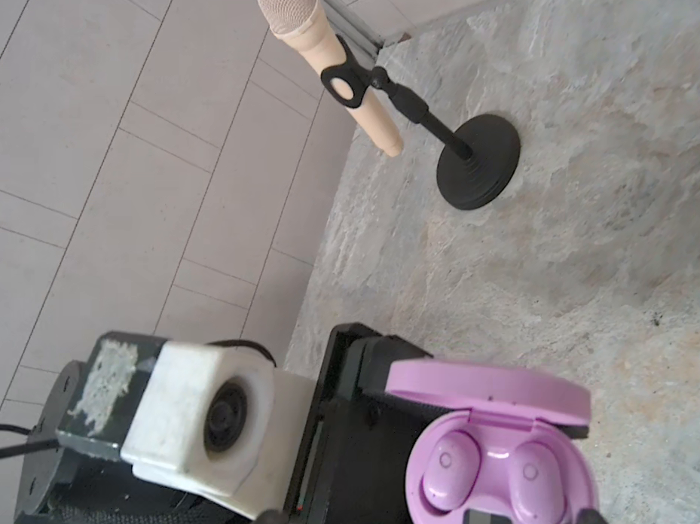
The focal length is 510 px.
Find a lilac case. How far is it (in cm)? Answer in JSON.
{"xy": [512, 404], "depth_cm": 13.3}
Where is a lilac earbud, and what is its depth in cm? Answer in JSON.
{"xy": [452, 470], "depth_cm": 14.5}
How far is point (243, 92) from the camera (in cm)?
78.3
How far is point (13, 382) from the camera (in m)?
0.609
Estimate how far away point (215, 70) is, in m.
0.753
